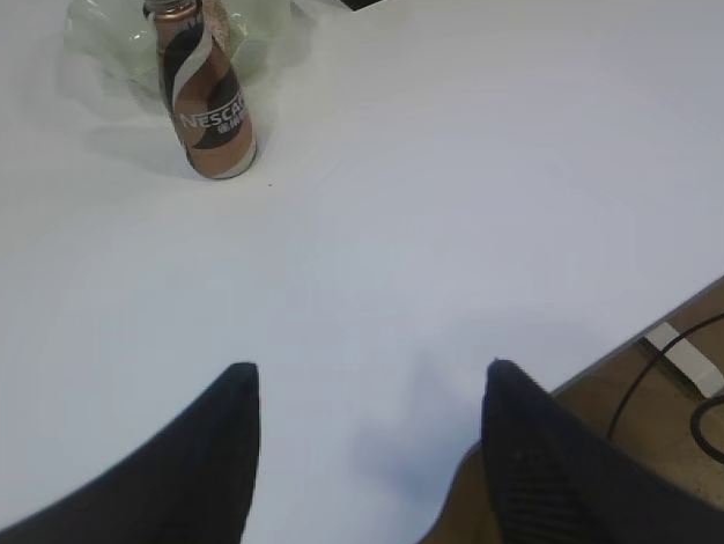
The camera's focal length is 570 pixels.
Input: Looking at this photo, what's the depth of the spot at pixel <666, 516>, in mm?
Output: The depth is 68 millimeters.
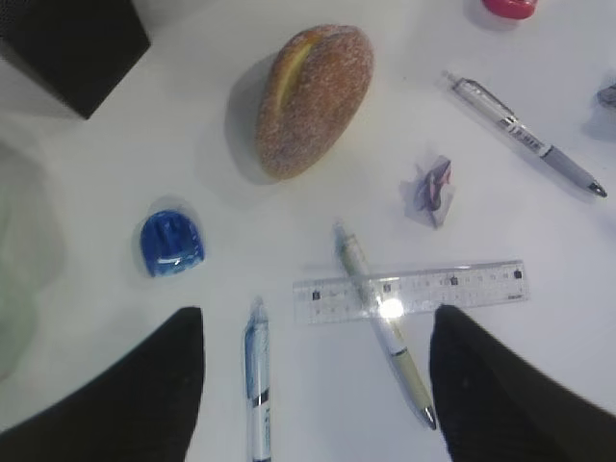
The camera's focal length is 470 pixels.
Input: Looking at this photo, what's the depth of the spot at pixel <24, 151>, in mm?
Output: The depth is 323 millimeters.
